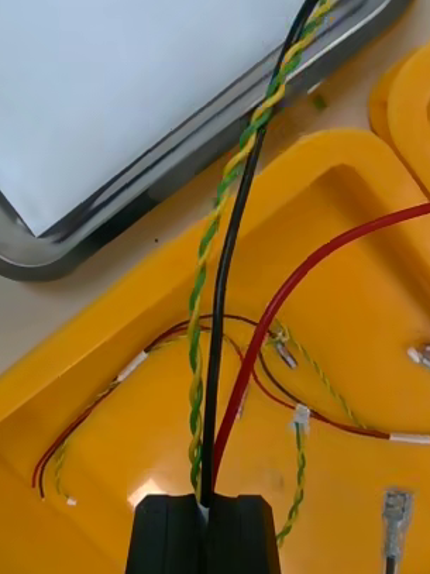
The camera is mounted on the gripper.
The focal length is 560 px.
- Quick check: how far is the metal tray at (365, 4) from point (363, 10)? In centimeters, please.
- 0.4 centimeters.
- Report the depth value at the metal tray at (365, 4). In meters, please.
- 0.236 meters.
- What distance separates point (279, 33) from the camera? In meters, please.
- 0.257 meters.
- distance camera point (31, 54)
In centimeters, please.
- 26.4 centimeters.
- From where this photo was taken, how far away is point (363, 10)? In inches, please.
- 9.2 inches.
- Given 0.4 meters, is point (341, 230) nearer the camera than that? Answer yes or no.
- Yes.
